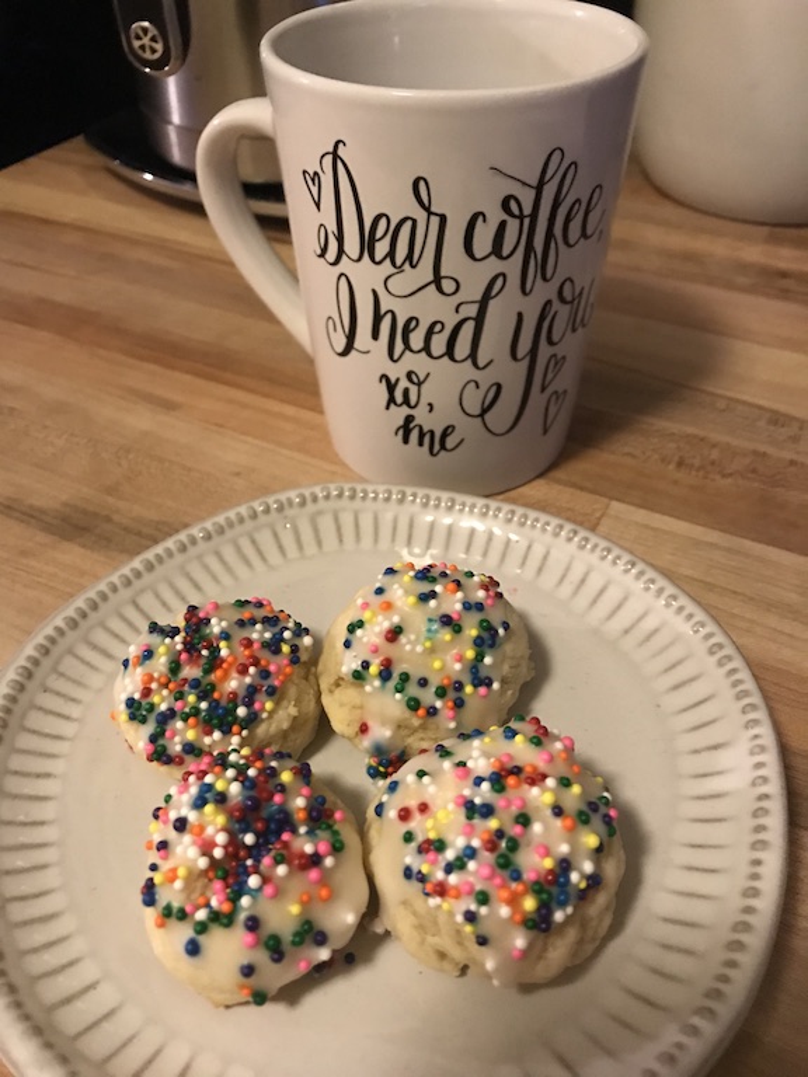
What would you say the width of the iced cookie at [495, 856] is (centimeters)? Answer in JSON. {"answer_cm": 5.2}
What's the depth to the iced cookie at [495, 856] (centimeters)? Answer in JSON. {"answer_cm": 29.3}
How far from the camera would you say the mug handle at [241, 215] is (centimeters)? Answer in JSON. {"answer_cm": 38.5}
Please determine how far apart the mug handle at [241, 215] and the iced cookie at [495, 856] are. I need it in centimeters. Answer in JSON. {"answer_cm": 18.6}
